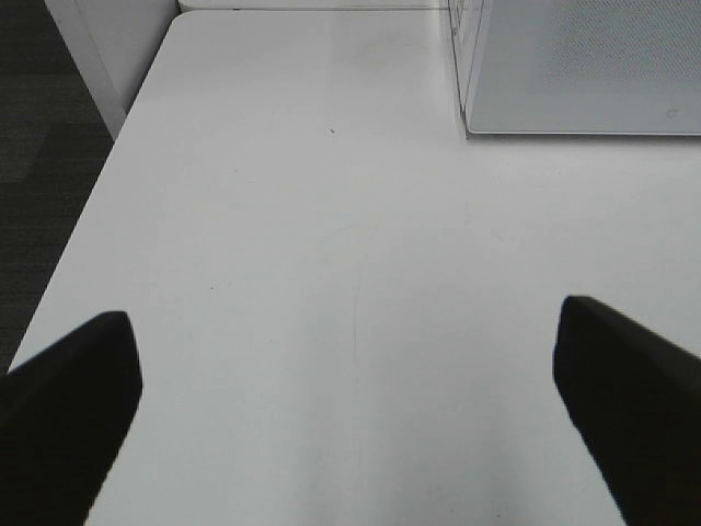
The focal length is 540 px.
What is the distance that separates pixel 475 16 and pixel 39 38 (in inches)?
82.01

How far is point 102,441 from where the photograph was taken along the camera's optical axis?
0.106 m

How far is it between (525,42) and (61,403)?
17.25 inches

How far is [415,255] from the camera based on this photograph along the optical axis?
0.447 metres

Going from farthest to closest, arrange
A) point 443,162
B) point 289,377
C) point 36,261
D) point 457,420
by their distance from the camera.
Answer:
point 36,261 > point 443,162 > point 289,377 > point 457,420

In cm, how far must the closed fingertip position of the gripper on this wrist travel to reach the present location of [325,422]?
25.8

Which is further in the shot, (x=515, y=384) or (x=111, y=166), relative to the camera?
(x=111, y=166)

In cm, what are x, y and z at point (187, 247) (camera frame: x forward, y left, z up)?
(46.2, 13.7, -0.7)

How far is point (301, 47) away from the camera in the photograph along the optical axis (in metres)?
0.648

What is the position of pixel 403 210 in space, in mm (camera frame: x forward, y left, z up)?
(479, -49, 25)

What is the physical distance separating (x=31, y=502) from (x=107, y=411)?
0.026 metres

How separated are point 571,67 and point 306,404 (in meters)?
0.346

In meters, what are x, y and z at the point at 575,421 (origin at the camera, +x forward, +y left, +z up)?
(0.116, -0.048, -0.039)

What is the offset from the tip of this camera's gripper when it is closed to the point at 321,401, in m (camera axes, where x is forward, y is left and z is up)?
(0.250, 0.018, -0.080)

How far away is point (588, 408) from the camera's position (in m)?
0.110

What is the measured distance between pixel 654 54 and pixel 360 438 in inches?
14.99

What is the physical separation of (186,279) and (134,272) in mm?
46

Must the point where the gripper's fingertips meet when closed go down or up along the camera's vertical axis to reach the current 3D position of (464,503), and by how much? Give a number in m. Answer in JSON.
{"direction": "down", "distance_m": 0.128}

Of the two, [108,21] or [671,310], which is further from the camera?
[108,21]

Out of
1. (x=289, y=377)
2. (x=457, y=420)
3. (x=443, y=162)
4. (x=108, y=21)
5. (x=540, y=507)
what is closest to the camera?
(x=540, y=507)

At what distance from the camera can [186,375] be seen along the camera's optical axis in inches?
15.25

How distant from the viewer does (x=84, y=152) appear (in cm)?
161.9

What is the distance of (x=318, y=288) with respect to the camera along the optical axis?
430 mm

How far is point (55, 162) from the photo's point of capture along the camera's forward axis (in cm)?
159.7

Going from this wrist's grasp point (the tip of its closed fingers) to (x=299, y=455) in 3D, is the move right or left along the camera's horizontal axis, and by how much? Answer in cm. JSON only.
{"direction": "left", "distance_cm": 3.1}

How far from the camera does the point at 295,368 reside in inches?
15.24

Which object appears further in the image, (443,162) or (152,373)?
(443,162)
